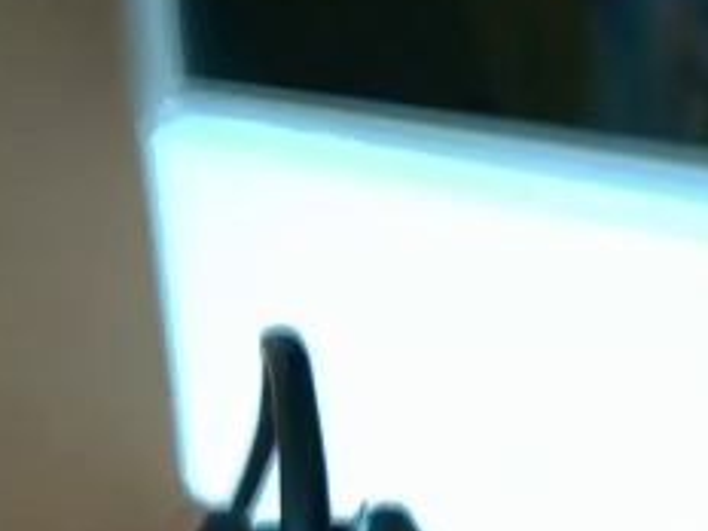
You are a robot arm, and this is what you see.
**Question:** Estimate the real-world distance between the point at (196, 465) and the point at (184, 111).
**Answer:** Roughly 32.8 centimeters in a straight line.

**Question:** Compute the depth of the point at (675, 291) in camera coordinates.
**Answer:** I'd estimate 57.9 centimeters.

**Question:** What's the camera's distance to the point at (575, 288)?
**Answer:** Depth: 61.8 centimeters.

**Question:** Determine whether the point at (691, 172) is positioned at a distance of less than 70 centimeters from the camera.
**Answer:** Yes.

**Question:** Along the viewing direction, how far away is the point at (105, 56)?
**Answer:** Maybe 72.5 centimeters.

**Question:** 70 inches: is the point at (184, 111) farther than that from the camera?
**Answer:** No.

